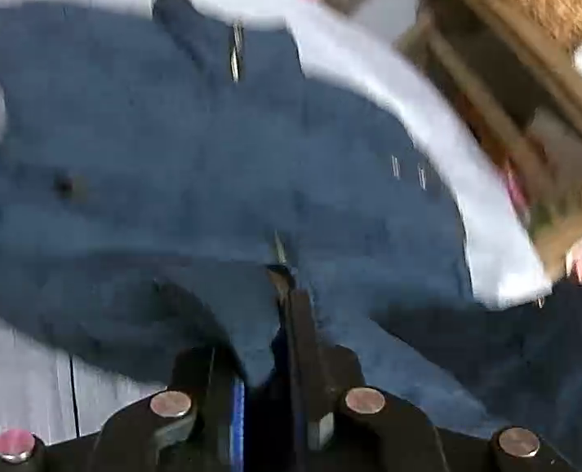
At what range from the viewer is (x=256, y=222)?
13.55 inches

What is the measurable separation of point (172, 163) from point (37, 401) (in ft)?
0.56

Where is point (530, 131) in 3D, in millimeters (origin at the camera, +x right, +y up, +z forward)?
(567, 230, 1067)

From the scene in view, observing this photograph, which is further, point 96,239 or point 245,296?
point 96,239

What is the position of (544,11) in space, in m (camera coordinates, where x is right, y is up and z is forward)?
(0.500, 0.416, 0.811)

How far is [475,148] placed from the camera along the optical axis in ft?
2.94

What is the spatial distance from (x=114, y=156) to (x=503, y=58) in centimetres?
120.7

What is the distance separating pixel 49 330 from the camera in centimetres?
22.7

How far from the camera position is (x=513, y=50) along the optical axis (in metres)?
0.84

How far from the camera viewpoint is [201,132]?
350 mm

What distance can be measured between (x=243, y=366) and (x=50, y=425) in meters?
0.18

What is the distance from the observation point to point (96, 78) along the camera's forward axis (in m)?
0.32

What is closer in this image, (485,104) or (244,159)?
(244,159)

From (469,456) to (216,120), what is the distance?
33.4cm

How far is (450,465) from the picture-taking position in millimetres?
71

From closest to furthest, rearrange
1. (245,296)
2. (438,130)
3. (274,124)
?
(245,296), (274,124), (438,130)

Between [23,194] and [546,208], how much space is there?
3.193ft

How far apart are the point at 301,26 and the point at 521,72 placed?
753 millimetres

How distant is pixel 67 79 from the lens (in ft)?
1.01

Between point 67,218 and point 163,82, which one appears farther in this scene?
point 163,82

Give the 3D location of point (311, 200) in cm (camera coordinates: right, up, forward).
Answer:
(1.6, 2.8, 39.3)

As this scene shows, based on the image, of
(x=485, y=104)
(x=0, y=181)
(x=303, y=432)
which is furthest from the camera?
(x=485, y=104)

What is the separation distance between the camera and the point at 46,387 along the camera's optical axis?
0.23 m
